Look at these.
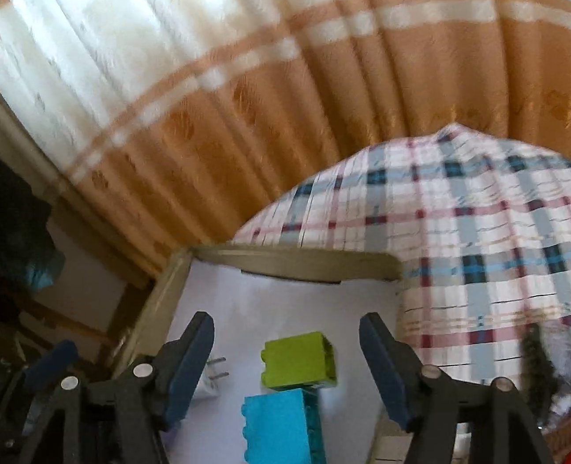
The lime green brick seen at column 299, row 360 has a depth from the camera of 146 millimetres.
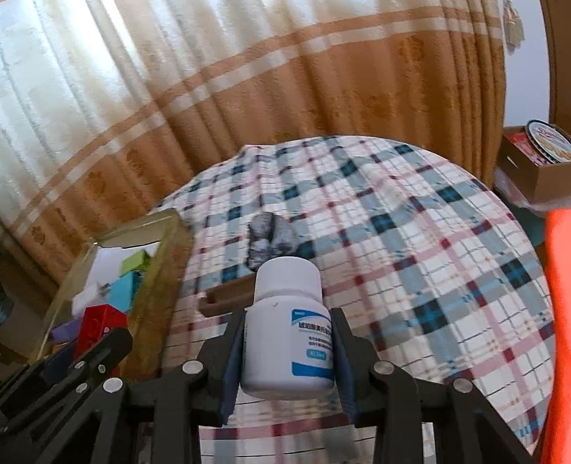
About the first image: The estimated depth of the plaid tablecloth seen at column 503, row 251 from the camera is 161 millimetres.
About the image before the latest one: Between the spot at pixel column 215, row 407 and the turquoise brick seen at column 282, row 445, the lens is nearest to the turquoise brick seen at column 282, row 445.
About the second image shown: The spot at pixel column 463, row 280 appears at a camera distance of 170 millimetres.
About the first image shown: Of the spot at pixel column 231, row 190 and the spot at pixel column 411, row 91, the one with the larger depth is the spot at pixel column 231, row 190.
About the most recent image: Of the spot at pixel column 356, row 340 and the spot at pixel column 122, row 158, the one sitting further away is the spot at pixel column 122, row 158.
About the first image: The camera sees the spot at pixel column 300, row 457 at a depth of 106 millimetres.
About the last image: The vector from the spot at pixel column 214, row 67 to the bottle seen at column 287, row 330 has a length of 576 millimetres.
